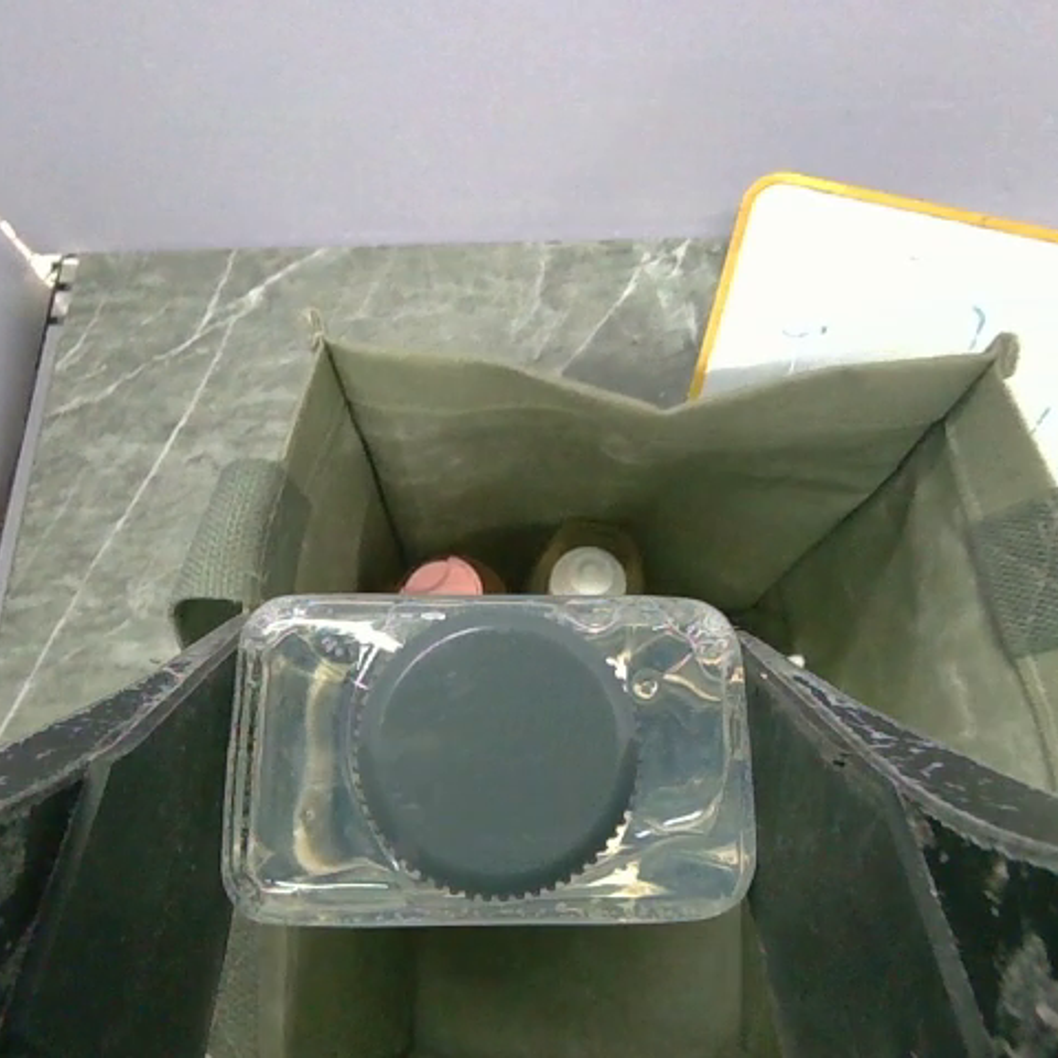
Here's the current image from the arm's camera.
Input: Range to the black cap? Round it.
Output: The camera sees the black cap at a depth of 10 centimeters.
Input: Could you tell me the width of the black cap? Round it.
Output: The black cap is approximately 3 centimeters in width.
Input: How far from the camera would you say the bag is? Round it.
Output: The bag sits 32 centimeters from the camera.
